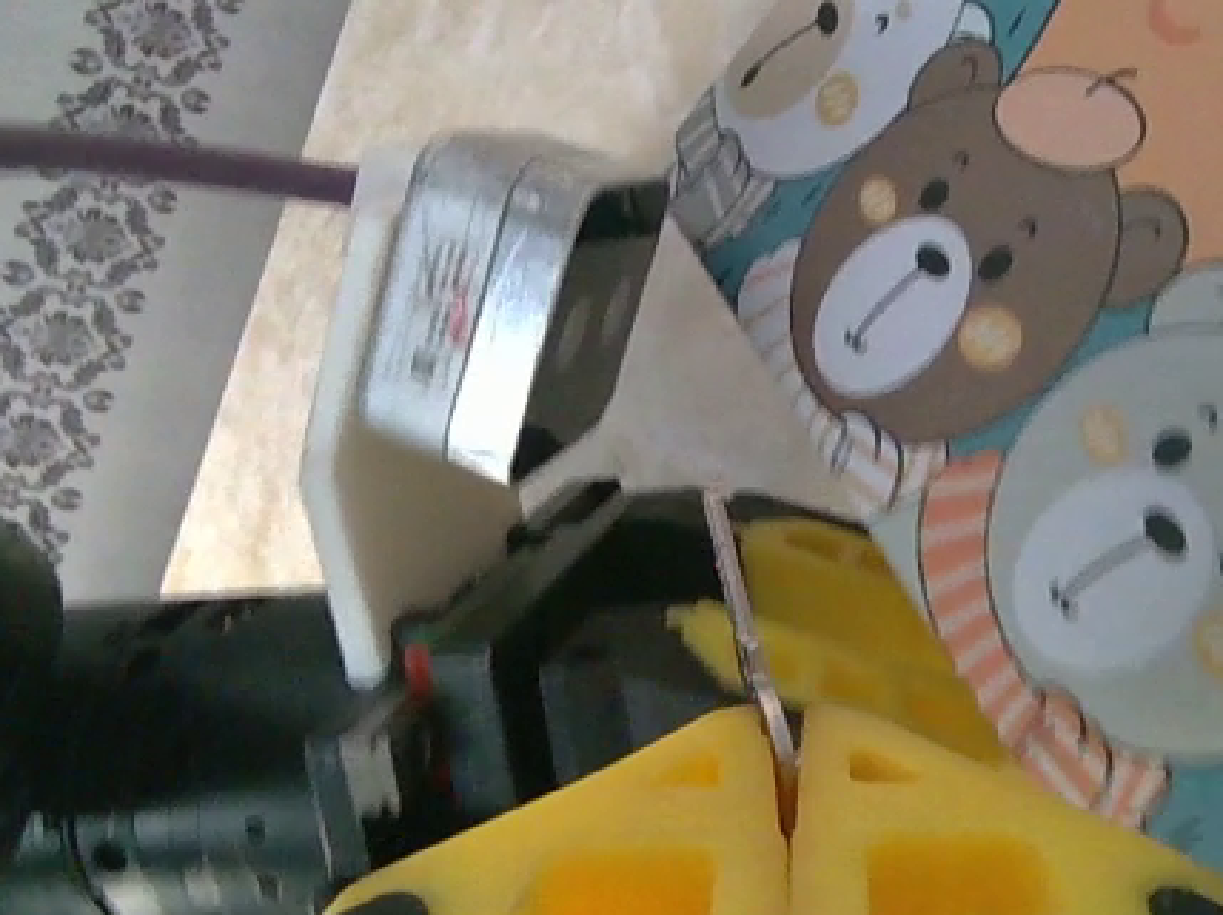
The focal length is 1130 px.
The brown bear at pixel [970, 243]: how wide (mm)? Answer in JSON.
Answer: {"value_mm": 64}
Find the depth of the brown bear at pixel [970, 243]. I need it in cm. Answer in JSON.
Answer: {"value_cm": 15.2}
